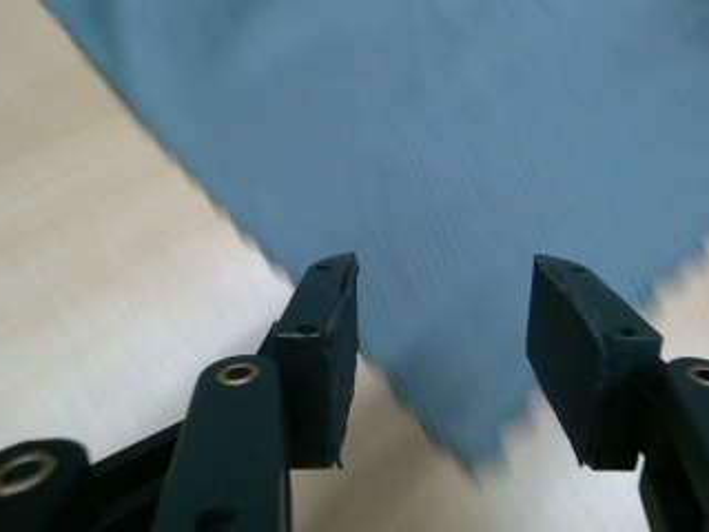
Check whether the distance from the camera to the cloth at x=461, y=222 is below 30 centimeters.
yes

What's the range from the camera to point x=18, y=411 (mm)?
126 millimeters

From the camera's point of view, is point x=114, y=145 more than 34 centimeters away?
no

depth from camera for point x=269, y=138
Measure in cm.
16.8 centimeters

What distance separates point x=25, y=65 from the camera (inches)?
7.1 inches

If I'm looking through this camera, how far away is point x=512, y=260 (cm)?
14.7 centimeters

